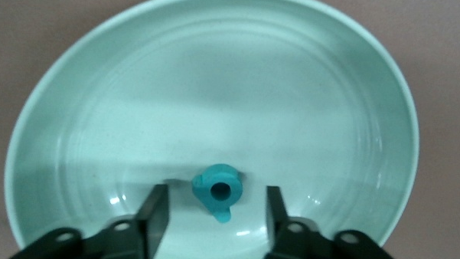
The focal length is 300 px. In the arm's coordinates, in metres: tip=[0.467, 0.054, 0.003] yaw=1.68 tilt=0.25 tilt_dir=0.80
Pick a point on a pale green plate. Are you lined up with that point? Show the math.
Pale green plate: pixel (221, 55)
Going straight down, the gripper lands at: (218, 201)
Offset right in the image ≈ 0.004 m
Offset up in the image ≈ 0.082 m
Image right, in the arm's axes = (cos(yaw), sin(yaw)) = (cos(1.68), sin(1.68)) = (-0.109, 0.994)
Image up, in the arm's axes = (-sin(yaw), cos(yaw)) = (-0.994, -0.109)
Move = offset right · image right + offset up · image up = 0.004 · (-0.109, 0.994) + 0.082 · (-0.994, -0.109) = (-0.082, -0.005) m
Goal = tip + move = (0.467, 0.054) + (-0.082, -0.005) = (0.385, 0.049) m
Distance to move = √((-0.082)² + (-0.005)²) = 0.082 m
Lined up (within 0.02 m)? 0.082 ≥ 0.02, so no
